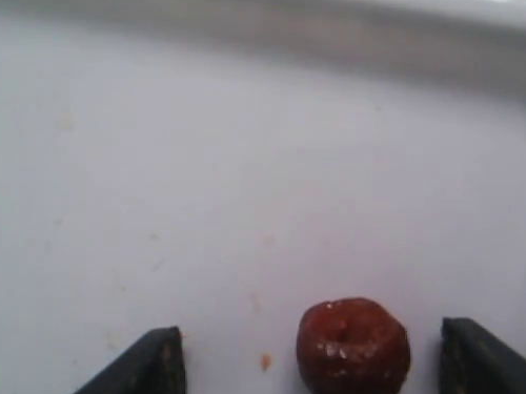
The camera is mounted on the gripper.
Question: I need to center on the white tray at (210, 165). Shift left or right?
Answer: Aligning the TCP with the white tray requires a shift to the left.

Question: The white tray: how far above or below the gripper axis, as the wrist camera sees it?
Answer: In the end effector's frame, the white tray's up/down displacement from the approach line is 1.6 inches up.

Question: Advance the TCP 0.3 inches along its approach direction: would it remain short of the white tray? Write 1 for yes and 0 for no.
Answer: 1

